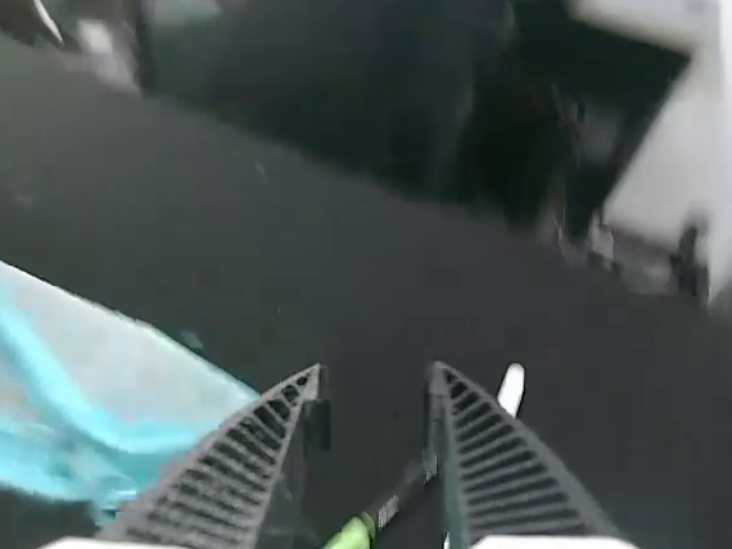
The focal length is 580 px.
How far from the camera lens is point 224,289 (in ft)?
1.392

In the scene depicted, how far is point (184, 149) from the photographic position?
1.793ft

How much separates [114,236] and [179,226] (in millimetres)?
47

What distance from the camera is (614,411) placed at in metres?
0.387

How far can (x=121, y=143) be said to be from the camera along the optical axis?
0.539 metres

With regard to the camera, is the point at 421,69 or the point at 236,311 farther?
the point at 421,69

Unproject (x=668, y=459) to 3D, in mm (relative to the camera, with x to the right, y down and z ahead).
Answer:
(194, 119, 363)

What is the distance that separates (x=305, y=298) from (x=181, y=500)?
34.3 cm

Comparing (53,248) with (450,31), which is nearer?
(53,248)

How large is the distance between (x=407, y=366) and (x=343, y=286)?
3.37 inches

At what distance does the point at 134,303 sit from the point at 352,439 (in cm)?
17.9

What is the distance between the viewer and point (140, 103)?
1.947 ft

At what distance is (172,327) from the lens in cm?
39.2

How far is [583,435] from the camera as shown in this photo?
0.369 meters

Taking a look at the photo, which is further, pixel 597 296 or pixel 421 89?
pixel 421 89

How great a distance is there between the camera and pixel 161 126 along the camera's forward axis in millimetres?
569

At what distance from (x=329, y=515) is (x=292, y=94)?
55.2 cm

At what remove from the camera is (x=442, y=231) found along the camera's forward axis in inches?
20.11

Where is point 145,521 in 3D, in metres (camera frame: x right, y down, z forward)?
(-0.031, 0.035, 0.083)

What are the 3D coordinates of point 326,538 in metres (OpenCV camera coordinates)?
(-0.020, 0.137, 0.300)

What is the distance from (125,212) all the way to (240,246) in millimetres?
97
